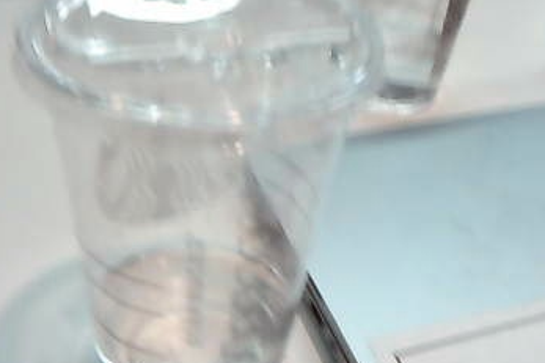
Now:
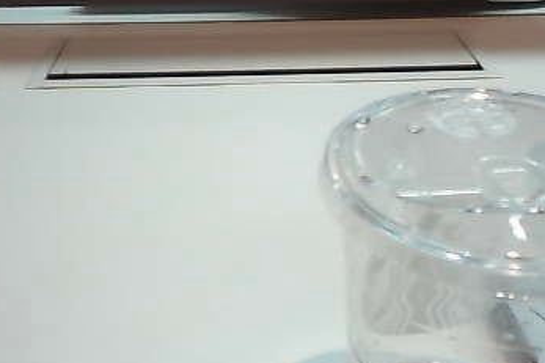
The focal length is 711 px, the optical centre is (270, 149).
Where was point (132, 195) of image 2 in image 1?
out of view
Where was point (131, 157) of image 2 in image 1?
out of view
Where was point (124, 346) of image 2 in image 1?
out of view
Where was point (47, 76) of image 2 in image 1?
out of view
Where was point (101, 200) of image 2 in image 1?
out of view
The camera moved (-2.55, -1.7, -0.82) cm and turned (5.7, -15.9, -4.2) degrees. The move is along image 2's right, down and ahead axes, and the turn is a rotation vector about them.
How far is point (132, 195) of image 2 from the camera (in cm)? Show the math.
Same point in image 1: out of view, so can't triangulate
Estimated depth ≈ 44.5 cm
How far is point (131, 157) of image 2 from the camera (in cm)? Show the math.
Same point in image 1: out of view, so can't triangulate
Estimated depth ≈ 48.7 cm
